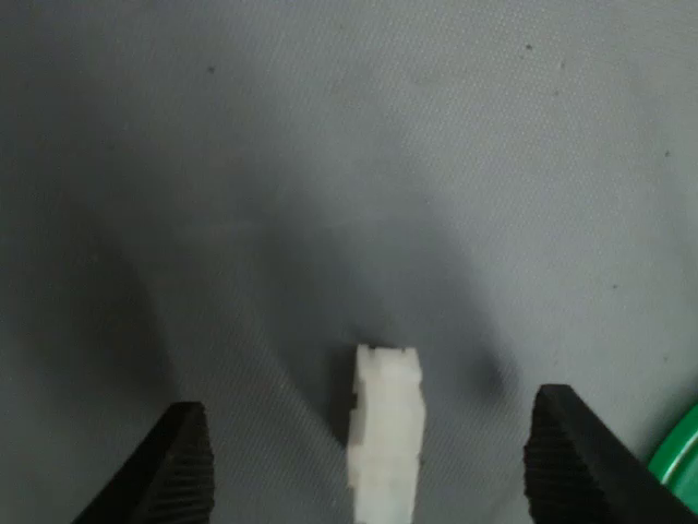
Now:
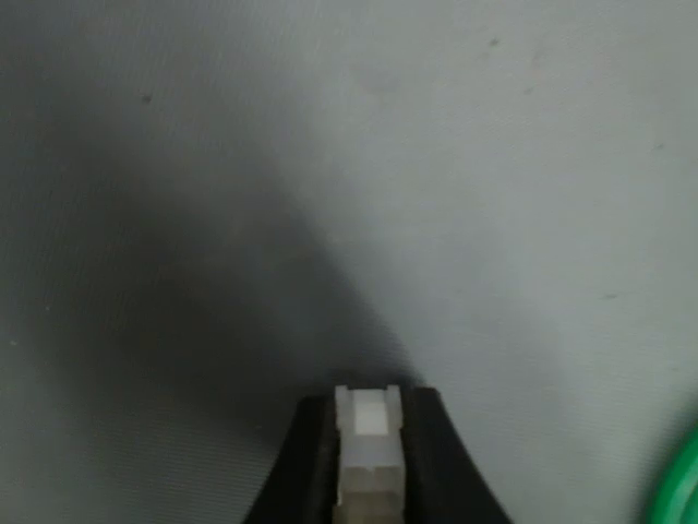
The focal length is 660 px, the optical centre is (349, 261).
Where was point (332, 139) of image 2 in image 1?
[372, 121]
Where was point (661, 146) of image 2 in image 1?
[664, 153]
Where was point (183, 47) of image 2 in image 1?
[246, 25]
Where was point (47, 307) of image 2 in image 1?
[91, 256]
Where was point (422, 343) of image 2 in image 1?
[435, 316]
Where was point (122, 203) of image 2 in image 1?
[173, 164]
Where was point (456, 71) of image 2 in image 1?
[490, 69]
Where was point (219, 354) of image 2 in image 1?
[248, 312]
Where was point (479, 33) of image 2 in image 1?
[513, 37]
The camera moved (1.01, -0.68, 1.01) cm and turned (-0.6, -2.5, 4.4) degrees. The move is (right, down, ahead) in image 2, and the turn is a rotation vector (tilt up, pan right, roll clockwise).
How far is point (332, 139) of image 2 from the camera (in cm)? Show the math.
Same point in image 1: (372, 121)
Lens distortion: small
With the camera's turn undone = (372, 121) rotated by (0.6, 2.5, -4.4) degrees = (390, 111)
Parallax in x = 390 − 332 = 58 px
Pixels from centre = 390 − 349 = 41 px
Depth = (focal length × move right − pixels from centre × move ahead) ÷ parallax = (660 × 1.01 − 41 × 1.01) ÷ 58 = (666.6 − 41.41) ÷ 58 = 625.19 ÷ 58 = 10.8 cm
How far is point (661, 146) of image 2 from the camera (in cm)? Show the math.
Same point in image 1: (664, 153)
Lens distortion: small
With the camera's turn undone = (664, 153) rotated by (0.6, 2.5, -4.4) degrees = (691, 118)
Parallax in x = 691 − 661 = 30 px
Pixels from centre = 691 − 349 = 342 px
Depth = (focal length × move right − pixels from centre × move ahead) ÷ parallax = (660 × 1.01 − 342 × 1.01) ÷ 30 = (666.6 − 345.42) ÷ 30 = 321.18 ÷ 30 = 10.7 cm
